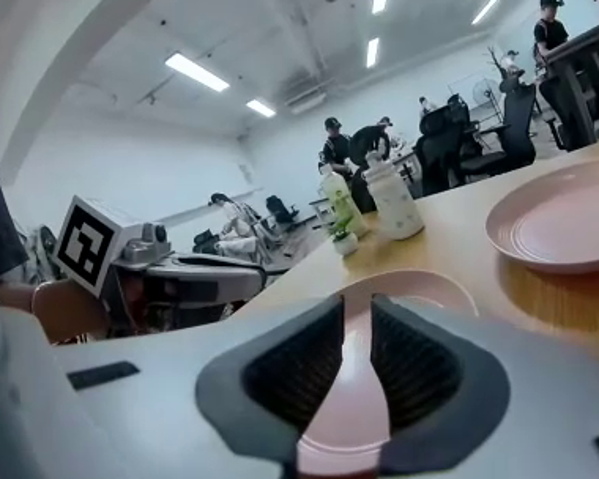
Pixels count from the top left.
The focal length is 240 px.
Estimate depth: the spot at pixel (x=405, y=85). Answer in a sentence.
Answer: The camera is 4.19 m from the spot at pixel (x=405, y=85).
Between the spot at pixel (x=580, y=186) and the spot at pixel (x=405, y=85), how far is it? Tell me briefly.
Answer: Just about 5.56 m.
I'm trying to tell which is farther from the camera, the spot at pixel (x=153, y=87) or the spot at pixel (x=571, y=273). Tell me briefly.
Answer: The spot at pixel (x=153, y=87), by depth.
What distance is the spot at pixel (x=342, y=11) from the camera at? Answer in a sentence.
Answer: It's about 2.74 m away.
